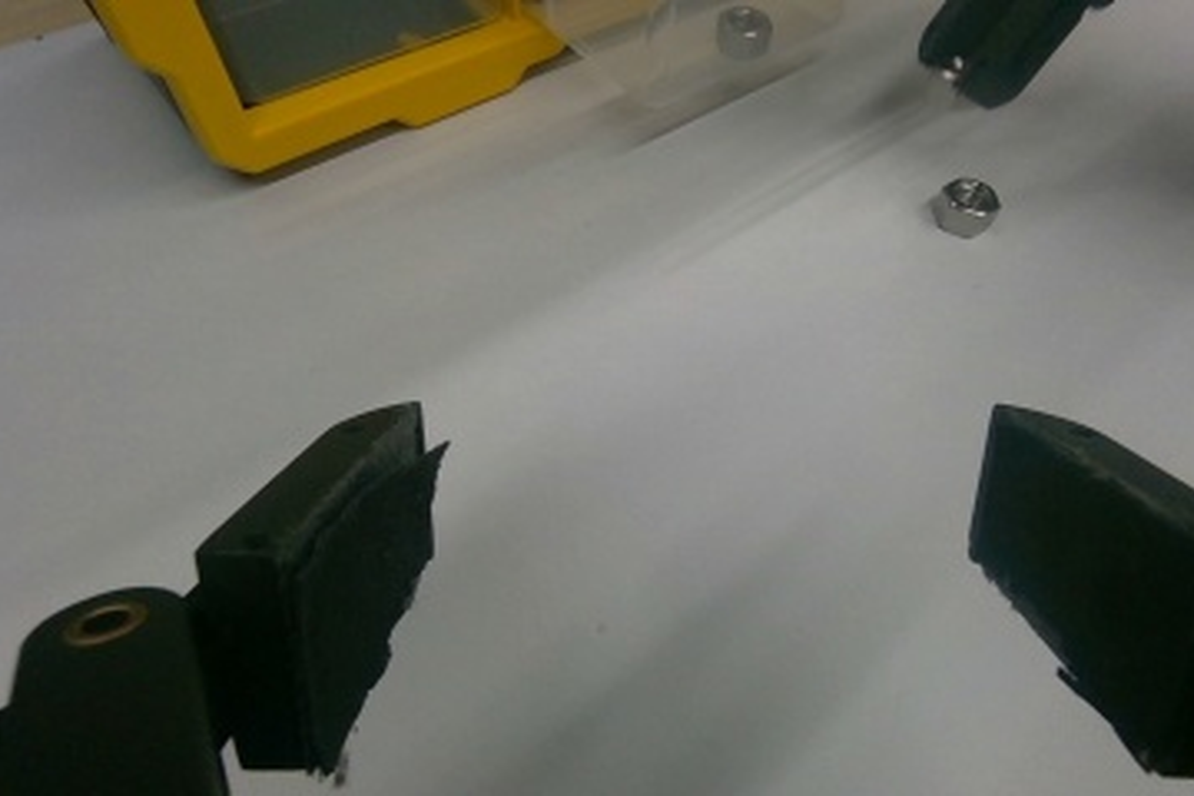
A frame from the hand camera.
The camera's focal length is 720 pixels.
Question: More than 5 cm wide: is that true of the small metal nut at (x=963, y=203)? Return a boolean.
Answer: False

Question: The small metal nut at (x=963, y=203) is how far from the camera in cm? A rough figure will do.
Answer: Roughly 29 cm.

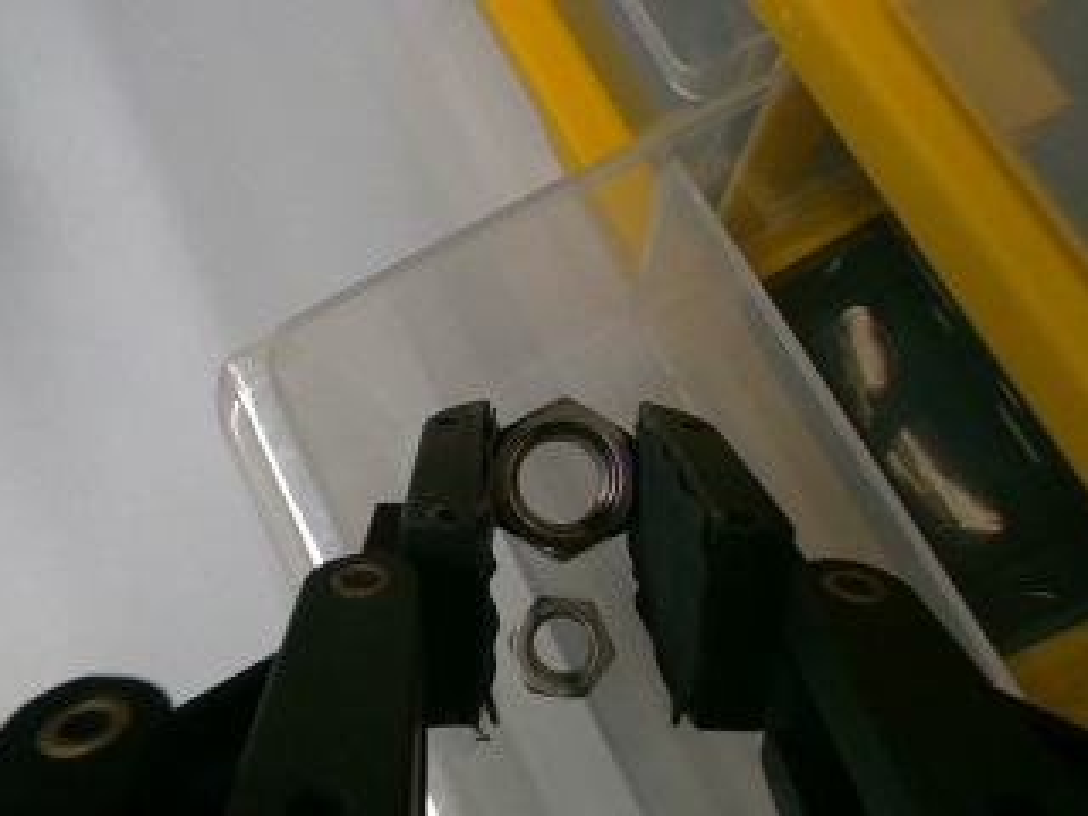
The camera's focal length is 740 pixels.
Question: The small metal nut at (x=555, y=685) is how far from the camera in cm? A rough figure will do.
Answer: Roughly 16 cm.

